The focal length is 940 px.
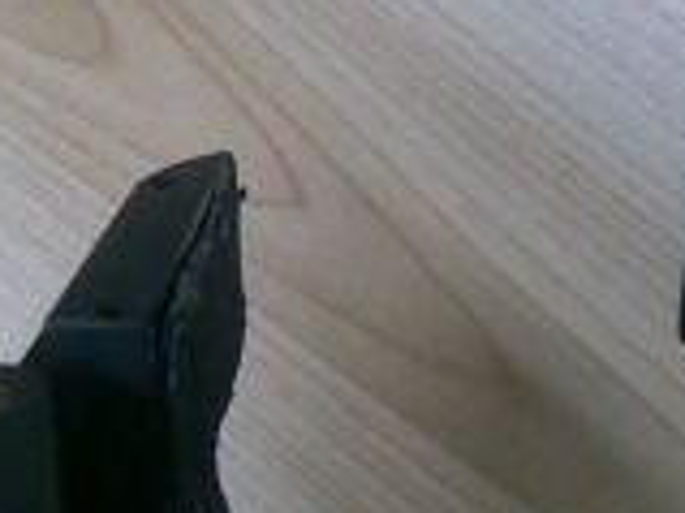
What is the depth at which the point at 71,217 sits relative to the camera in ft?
0.48

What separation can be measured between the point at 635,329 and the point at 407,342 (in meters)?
0.03

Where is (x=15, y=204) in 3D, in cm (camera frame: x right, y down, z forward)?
(-5.0, -0.8, 14.7)

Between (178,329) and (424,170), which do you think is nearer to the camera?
(178,329)

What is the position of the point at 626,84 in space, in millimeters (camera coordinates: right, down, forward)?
(43, -26, 139)

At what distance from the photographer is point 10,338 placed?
144 mm

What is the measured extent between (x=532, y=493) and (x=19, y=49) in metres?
0.10

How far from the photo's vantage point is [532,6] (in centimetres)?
14.2

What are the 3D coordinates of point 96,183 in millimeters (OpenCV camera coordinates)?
(-38, -12, 146)

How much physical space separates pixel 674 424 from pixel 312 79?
0.240 ft

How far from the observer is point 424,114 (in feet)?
0.47

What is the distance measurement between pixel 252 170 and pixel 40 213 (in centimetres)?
3.3

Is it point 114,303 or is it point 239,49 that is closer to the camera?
point 114,303

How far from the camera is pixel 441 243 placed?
0.14 m

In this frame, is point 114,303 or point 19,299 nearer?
point 114,303

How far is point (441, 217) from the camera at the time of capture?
13.9 centimetres

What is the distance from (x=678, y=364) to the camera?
0.13m

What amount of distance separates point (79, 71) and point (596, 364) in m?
0.09

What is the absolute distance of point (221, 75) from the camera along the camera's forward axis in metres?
0.15

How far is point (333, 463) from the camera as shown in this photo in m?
0.14
